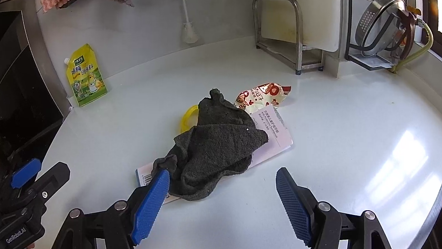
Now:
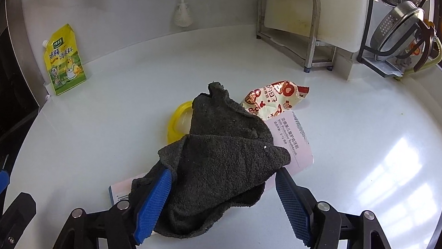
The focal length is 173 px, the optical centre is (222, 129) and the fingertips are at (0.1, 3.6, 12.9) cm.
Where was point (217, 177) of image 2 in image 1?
[214, 151]
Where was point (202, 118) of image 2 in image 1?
[204, 114]
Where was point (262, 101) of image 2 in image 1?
[250, 100]
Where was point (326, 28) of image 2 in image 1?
[309, 33]
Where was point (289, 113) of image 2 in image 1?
[270, 107]
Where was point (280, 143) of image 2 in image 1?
[263, 128]
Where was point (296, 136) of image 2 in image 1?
[276, 123]
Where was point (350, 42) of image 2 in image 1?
[328, 43]
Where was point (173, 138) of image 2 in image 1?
[184, 129]
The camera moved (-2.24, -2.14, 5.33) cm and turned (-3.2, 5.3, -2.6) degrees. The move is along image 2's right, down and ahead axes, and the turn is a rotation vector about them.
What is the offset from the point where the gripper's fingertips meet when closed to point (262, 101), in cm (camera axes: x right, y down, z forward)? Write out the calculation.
Match in image 1: (250, 100)
Lens distortion: small
Without the rotation = (250, 100) rotated by (3.2, -5.3, 2.6) degrees = (235, 91)
Parallax in x = 235 - 262 = -27 px
Pixels from centre = 235 - 222 = 13 px
Depth = (focal length · move right - pixels from centre · move ahead) / parallax = (173 · (-2.24) - 13 · 5.33) / (-27) = (-387.52 - 69.29) / (-27) = -456.81 / (-27) = 16.9 cm
Right of the camera = (x - centre x) · depth / focal length = (262 - 222) · 16.9 / 173 = 3.9 cm
Down from the camera = (y - centre y) · depth / focal length = (101 - 129) · 16.9 / 173 = -2.7 cm
Offset = (right, down, depth) - fingertips = (3.9, -2.7, 16.9) - (0.1, 3.6, 12.9) = (3.8, -6.3, 4.0) cm
Between the fingers? no
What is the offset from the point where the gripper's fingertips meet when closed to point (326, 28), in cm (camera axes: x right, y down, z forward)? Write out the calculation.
Match in image 1: (309, 33)
Lens distortion: too large to triangulate
Depth by eye ≈ 20.4 cm
Right of the camera ≈ 16.8 cm
Down from the camera ≈ -16.3 cm
Offset = (right, down, depth) - fingertips = (16.8, -16.3, 20.4) - (0.1, 3.6, 12.9) = (16.7, -19.9, 7.5) cm
Between the fingers? no
